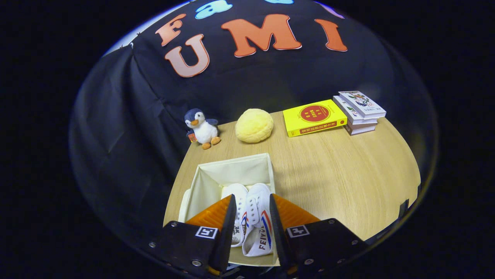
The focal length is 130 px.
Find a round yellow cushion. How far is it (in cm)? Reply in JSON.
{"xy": [254, 125], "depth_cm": 48.4}
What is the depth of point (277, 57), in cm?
49.7
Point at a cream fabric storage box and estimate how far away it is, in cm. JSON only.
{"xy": [232, 161], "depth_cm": 29.4}
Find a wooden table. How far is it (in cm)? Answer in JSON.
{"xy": [340, 174], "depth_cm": 31.8}
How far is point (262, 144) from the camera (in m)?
0.530
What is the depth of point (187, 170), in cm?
53.8
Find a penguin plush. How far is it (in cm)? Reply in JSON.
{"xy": [202, 128], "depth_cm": 56.8}
